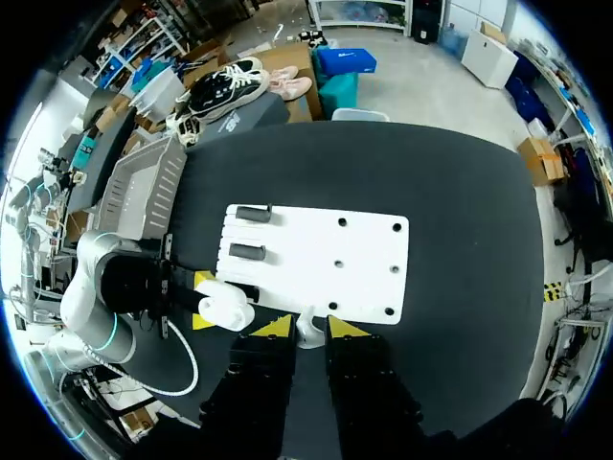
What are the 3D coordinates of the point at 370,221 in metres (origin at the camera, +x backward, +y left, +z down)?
(-0.285, -0.087, -0.027)

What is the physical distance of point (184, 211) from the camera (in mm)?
367

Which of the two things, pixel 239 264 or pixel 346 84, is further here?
pixel 346 84

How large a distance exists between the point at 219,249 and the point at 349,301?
228mm

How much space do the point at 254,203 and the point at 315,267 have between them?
0.502 ft

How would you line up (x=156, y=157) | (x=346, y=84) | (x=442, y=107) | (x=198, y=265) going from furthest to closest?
(x=442, y=107)
(x=346, y=84)
(x=156, y=157)
(x=198, y=265)

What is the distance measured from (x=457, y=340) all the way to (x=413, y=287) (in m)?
0.13

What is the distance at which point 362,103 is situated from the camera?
1.18m

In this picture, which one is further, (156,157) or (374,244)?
(156,157)

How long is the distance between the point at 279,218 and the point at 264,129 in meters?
0.20

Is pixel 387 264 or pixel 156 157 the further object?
pixel 156 157

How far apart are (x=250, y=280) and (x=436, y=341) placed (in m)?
0.31

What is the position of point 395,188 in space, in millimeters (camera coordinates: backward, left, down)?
(-295, -134, -83)

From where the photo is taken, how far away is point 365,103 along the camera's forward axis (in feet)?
3.87

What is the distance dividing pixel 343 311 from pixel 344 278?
0.158 feet

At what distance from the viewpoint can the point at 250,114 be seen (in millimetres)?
546

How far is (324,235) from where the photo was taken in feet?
0.96

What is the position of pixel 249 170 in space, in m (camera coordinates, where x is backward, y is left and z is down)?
(-0.350, 0.114, -0.132)

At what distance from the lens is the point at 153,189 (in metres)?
0.31

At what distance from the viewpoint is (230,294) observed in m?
0.16

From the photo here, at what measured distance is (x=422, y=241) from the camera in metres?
0.27

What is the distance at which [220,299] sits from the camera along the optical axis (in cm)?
15.8

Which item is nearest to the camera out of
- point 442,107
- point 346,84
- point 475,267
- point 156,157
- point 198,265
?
point 475,267
